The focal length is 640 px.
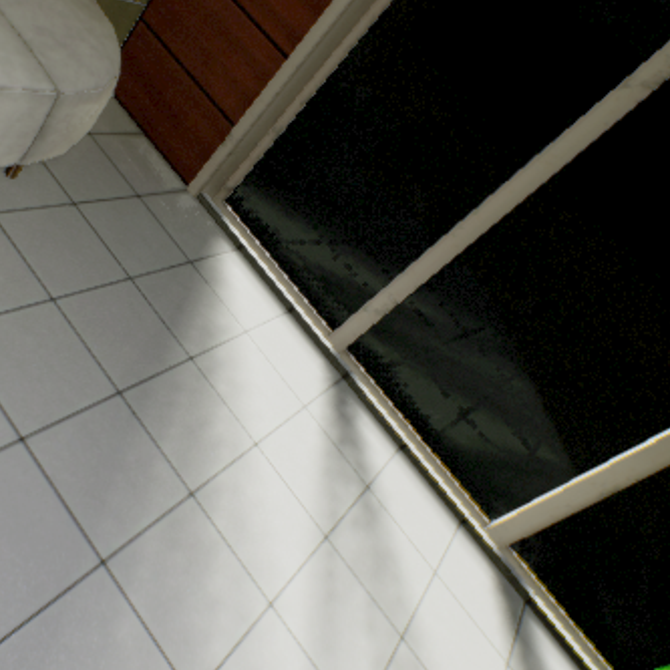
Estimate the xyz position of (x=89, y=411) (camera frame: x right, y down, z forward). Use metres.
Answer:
(-0.96, 0.30, 2.39)

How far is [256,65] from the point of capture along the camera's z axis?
3.55m

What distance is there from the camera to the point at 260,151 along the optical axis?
385cm

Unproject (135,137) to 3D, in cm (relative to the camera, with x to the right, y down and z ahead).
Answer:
(-127, -126, 386)

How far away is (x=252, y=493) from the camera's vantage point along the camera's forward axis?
9.08ft

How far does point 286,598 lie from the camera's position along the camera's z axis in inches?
101

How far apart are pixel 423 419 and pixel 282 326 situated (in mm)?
976

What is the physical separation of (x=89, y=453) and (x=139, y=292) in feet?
3.19

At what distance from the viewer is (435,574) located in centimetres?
334

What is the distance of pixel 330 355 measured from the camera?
3.84 m

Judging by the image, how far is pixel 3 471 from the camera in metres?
2.00

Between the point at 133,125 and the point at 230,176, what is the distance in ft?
2.38

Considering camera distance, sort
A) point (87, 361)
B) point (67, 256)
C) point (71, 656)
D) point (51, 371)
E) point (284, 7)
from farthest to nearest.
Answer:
point (284, 7) > point (67, 256) > point (87, 361) > point (51, 371) > point (71, 656)

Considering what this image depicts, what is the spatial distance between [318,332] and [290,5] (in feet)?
6.03

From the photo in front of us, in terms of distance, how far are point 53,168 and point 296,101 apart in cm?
145

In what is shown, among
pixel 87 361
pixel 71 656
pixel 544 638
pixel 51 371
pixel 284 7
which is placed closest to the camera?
pixel 71 656

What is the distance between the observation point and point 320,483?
3.13m

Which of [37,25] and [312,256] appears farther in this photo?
[312,256]

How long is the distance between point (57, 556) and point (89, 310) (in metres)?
1.10

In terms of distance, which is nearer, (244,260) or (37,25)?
(37,25)

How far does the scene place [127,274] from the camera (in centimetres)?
303

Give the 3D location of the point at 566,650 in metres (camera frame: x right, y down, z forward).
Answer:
(1.16, 1.63, 3.74)

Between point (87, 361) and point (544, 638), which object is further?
point (544, 638)
